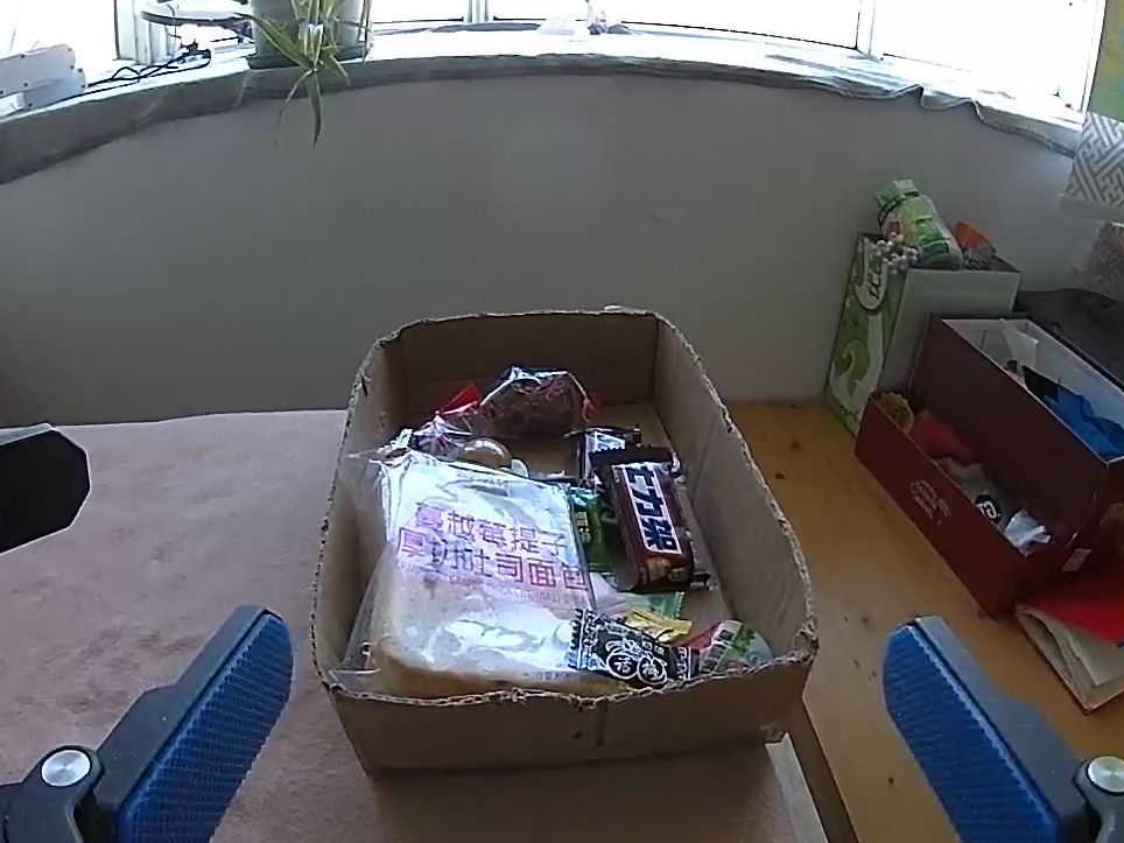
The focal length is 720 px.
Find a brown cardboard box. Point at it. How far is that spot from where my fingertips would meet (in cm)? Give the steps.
Where the fingertips would meet: pixel (590, 610), depth ≈ 12.9 cm
Brown cardboard box: pixel (633, 364), depth ≈ 43.9 cm
Forward = object depth − fingertip depth = 43.9 − 12.9 = 31.0 cm
Right of the fingertips ≈ 2.9 cm
Down from the fingertips ≈ -6.6 cm
Total distance = √(forward² + right² + down²) = √(31.0² + 2.9² + (-6.6)²) = 31.8 cm
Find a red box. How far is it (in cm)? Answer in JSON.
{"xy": [1093, 505], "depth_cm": 55.0}
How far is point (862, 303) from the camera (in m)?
0.85
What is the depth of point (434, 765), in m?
0.23
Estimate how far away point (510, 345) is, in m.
0.43
